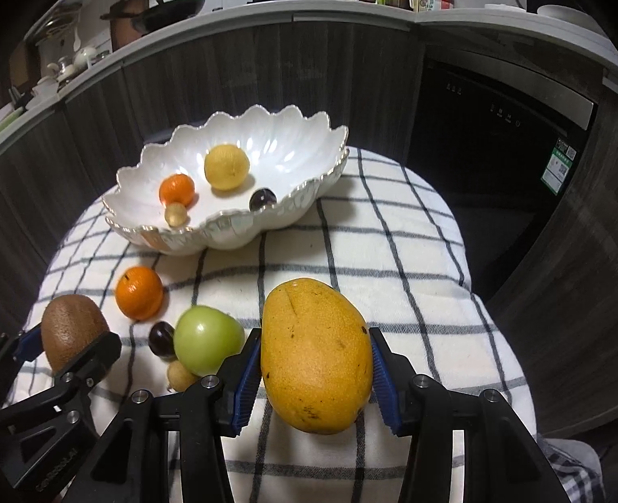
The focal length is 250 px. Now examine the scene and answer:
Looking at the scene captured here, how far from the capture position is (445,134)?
556 millimetres

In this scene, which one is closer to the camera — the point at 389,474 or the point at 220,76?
the point at 389,474

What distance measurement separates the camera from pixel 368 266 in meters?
0.213

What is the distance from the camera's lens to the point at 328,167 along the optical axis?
256 millimetres

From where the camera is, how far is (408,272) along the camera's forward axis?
20.6 centimetres

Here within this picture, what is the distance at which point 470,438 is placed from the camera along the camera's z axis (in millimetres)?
49

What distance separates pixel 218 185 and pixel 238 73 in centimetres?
61.7

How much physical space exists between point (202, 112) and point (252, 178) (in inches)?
24.84

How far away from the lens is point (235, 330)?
0.464 feet

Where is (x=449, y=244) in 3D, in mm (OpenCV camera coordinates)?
(144, -9, 227)

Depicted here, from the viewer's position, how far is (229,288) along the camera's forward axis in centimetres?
20.3

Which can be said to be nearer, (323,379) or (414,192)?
(323,379)

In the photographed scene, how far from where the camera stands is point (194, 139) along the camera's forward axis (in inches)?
12.94

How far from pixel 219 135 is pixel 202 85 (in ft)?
1.679

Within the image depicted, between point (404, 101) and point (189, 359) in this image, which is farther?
point (404, 101)

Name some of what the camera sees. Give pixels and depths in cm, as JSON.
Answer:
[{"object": "small tan fruit", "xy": [181, 375], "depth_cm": 13.3}, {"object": "yellow mango", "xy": [316, 355], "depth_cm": 8.6}, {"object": "dark plum", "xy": [161, 335], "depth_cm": 14.9}]

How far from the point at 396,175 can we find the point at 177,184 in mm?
279

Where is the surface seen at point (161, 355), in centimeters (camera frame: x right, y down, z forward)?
(-11.0, 7.5, 14.9)
